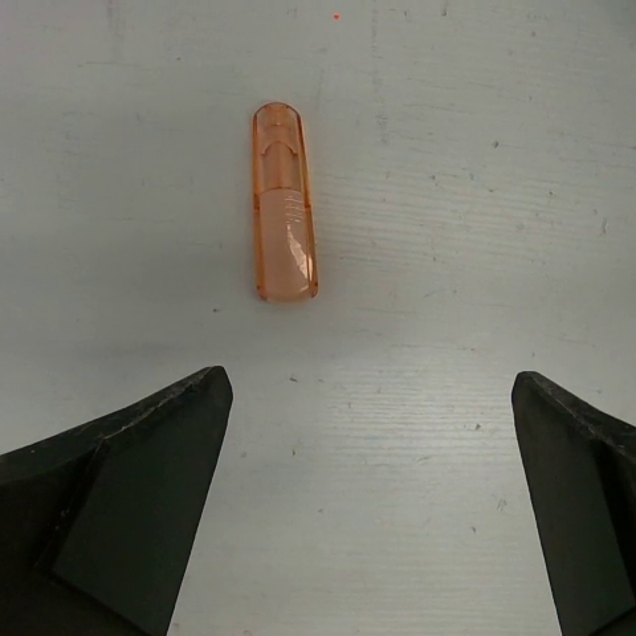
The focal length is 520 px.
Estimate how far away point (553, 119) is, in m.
0.248
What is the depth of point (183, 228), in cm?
22.9
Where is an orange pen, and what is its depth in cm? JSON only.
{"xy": [284, 231], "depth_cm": 22.3}
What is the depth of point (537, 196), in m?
0.251
